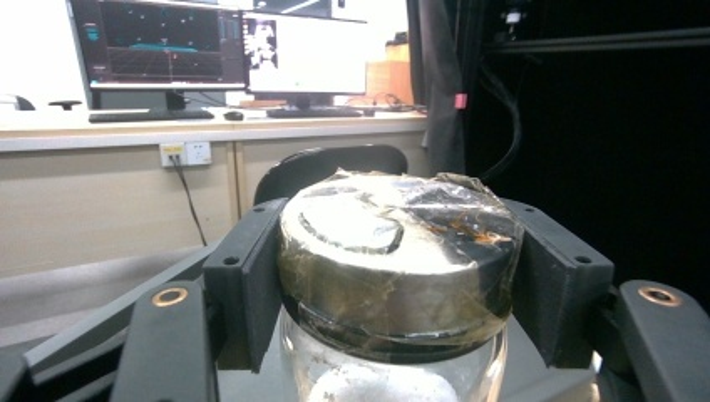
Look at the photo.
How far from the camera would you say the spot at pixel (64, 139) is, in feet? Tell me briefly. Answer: 3.7 ft from the camera.
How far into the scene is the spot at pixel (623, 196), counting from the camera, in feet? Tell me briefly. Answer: Depth: 3.9 ft.
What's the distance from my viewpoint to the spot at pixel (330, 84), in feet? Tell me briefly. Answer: Estimated at 5.8 ft.
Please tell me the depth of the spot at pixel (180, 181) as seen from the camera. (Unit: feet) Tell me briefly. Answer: Somewhere near 4.4 ft.
